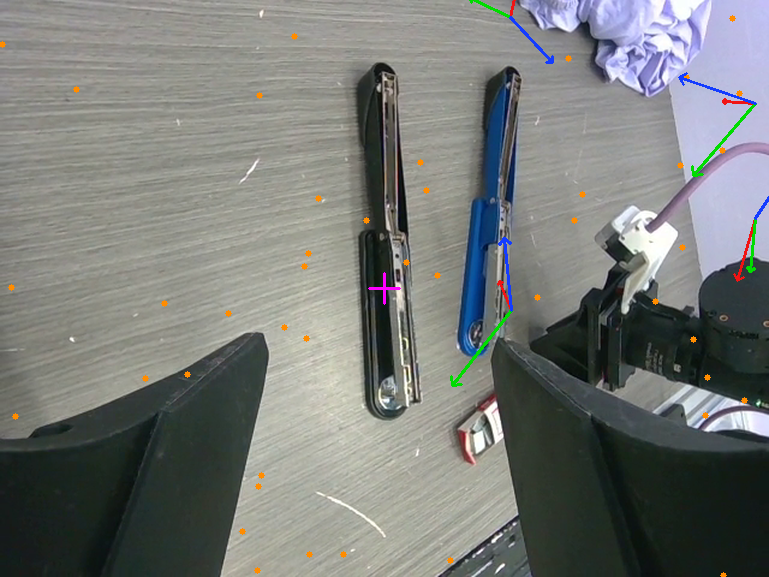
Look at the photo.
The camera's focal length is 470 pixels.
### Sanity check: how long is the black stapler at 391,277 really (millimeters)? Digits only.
286

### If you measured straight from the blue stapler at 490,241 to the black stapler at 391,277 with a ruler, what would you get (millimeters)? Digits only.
124

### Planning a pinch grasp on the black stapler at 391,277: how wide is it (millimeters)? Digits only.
41

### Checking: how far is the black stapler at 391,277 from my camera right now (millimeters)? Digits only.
373

